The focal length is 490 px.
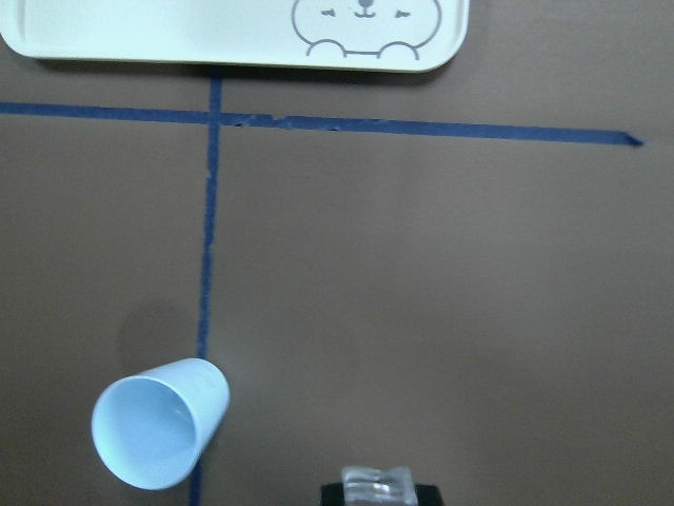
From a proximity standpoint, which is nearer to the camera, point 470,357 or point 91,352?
point 470,357

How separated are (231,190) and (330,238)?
9.0 cm

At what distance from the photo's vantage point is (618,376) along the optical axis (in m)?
0.358

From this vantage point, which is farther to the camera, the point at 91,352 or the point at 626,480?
the point at 91,352

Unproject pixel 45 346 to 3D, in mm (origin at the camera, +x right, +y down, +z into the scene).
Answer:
(-257, 83, 427)

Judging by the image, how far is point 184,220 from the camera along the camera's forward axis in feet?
1.313

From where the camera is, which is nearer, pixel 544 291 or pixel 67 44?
pixel 544 291

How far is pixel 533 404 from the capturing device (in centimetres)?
36.8

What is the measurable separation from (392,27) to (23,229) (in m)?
0.352

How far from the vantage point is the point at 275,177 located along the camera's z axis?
1.268 feet

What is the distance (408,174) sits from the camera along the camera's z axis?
371 millimetres

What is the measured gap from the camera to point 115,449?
1.130 feet

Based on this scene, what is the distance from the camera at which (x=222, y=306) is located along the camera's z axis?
0.400 m

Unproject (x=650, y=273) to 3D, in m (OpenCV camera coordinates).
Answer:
(0.225, 0.016, 0.351)

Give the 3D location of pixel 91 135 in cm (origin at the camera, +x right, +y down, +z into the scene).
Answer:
(-20.7, -9.7, 40.8)

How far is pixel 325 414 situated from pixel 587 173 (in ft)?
0.888

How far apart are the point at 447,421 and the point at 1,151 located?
438mm

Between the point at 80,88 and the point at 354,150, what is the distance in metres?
0.237

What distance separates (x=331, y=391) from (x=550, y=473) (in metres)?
0.177

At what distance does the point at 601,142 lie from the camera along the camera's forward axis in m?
0.350

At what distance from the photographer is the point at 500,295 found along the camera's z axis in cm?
36.7
